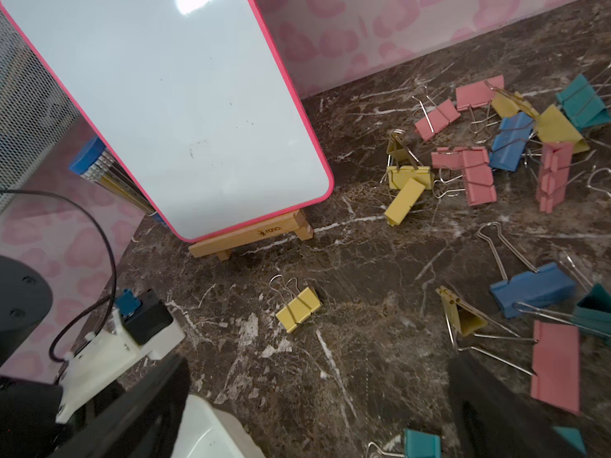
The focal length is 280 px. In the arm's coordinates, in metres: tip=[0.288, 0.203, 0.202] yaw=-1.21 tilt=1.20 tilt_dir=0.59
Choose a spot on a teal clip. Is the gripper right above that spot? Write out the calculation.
Teal clip: pixel (599, 317)
Where the gripper would land: (434, 417)
Offset right in the image: about 0.121 m
Offset up in the image: about 0.043 m
Image right, in the arm's axes = (cos(yaw), sin(yaw)) = (cos(-1.21), sin(-1.21)) = (0.353, -0.936)
Image up, in the arm's axes = (-sin(yaw), cos(yaw)) = (0.936, 0.353)
Move = offset right * image right + offset up * image up = 0.121 * (0.353, -0.936) + 0.043 * (0.936, 0.353) = (0.083, -0.098) m
New position = tip + move = (0.288, 0.203) + (0.083, -0.098) = (0.371, 0.105) m
Length of the move = sqrt(0.083^2 + (-0.098)^2) = 0.128 m
Lined up (within 0.02 m)? 0.128 >= 0.02, so no
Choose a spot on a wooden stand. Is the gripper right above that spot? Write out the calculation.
Wooden stand: pixel (290, 223)
Where the gripper would land: (434, 417)
Offset right in the image: about -0.110 m
Offset up in the image: about 0.184 m
Image right, in the arm's axes = (cos(yaw), sin(yaw)) = (cos(-1.21), sin(-1.21)) = (0.353, -0.936)
Image up, in the arm's axes = (-sin(yaw), cos(yaw)) = (0.936, 0.353)
Move = offset right * image right + offset up * image up = -0.110 * (0.353, -0.936) + 0.184 * (0.936, 0.353) = (0.133, 0.168) m
New position = tip + move = (0.288, 0.203) + (0.133, 0.168) = (0.421, 0.371) m
Length of the move = sqrt(0.133^2 + 0.168^2) = 0.214 m
Lined up (within 0.02 m)? 0.214 >= 0.02, so no
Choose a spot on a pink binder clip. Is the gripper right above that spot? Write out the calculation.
Pink binder clip: pixel (476, 94)
Where the gripper would land: (434, 417)
Offset right in the image: about 0.134 m
Offset up in the image: about 0.299 m
Image right, in the arm's axes = (cos(yaw), sin(yaw)) = (cos(-1.21), sin(-1.21)) = (0.353, -0.936)
Image up, in the arm's axes = (-sin(yaw), cos(yaw)) = (0.936, 0.353)
Move = offset right * image right + offset up * image up = 0.134 * (0.353, -0.936) + 0.299 * (0.936, 0.353) = (0.327, -0.020) m
New position = tip + move = (0.288, 0.203) + (0.327, -0.020) = (0.615, 0.183) m
Length of the move = sqrt(0.327^2 + (-0.020)^2) = 0.328 m
Lined up (within 0.02 m)? 0.328 >= 0.02, so no
